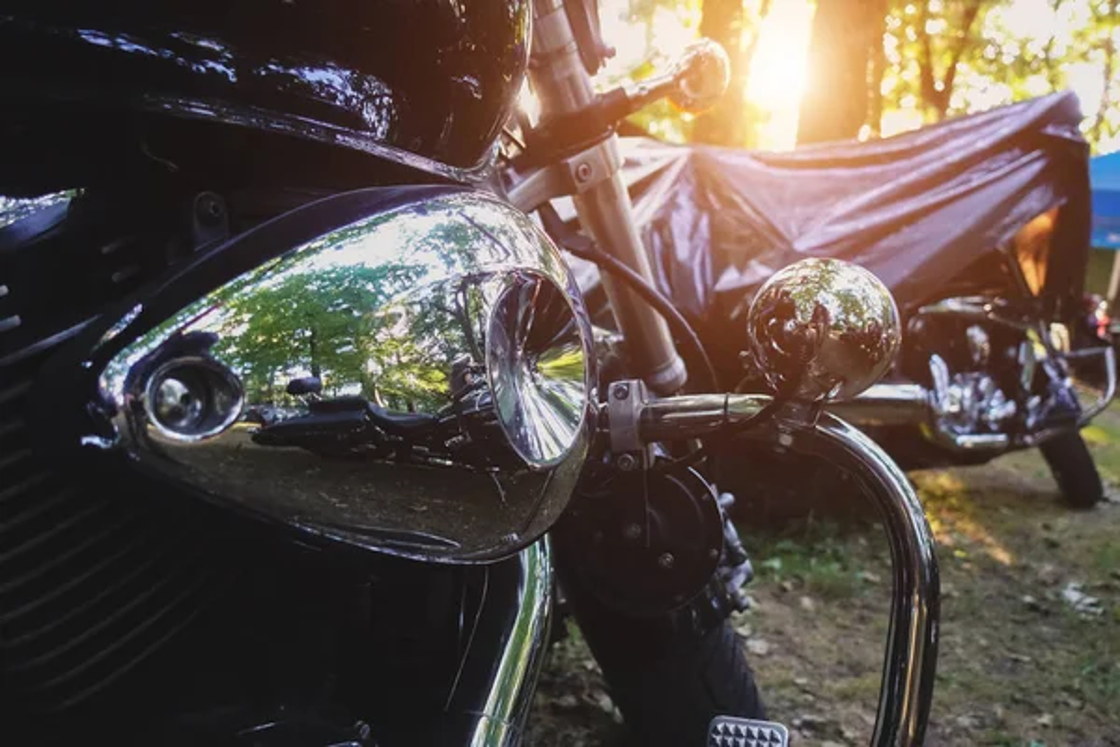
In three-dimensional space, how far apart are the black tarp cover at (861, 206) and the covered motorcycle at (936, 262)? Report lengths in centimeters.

23.4

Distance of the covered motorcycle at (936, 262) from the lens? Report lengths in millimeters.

3289

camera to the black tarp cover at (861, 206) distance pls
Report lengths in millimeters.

3414

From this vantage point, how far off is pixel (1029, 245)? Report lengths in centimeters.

402.4

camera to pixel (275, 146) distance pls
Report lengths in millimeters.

1205

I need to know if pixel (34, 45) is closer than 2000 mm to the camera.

yes

